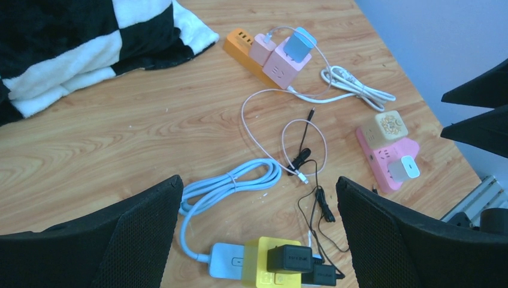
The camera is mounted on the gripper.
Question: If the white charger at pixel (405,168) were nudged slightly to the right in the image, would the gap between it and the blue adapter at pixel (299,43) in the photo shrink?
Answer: no

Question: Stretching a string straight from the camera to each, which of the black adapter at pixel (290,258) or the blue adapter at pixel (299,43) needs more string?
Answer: the blue adapter

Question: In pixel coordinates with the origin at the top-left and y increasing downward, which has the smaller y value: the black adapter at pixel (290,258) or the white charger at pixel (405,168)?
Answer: the white charger

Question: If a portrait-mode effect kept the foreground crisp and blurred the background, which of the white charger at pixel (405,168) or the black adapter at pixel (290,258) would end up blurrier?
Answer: the white charger

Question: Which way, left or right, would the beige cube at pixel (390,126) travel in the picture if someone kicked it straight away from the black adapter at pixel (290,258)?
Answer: right

